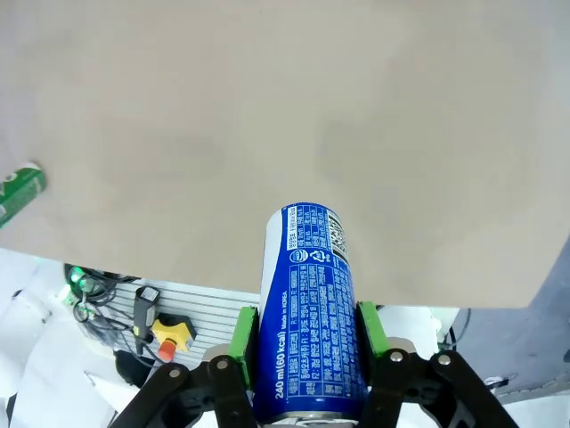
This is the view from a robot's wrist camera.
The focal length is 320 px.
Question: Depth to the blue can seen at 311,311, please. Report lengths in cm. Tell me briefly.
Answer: Close to 13.9 cm.

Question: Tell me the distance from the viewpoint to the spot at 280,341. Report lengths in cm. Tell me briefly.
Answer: The camera is 12.7 cm from the spot at 280,341.

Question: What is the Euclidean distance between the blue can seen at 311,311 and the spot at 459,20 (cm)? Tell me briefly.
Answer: Around 27.0 cm, point to point.

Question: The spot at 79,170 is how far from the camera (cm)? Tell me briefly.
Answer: About 36.6 cm.

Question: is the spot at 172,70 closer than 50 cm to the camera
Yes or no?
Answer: yes

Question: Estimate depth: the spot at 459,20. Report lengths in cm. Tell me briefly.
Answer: It's about 21.4 cm away.

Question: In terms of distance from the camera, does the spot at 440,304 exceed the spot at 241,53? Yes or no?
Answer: yes

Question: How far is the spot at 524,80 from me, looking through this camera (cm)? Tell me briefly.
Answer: About 22.9 cm.

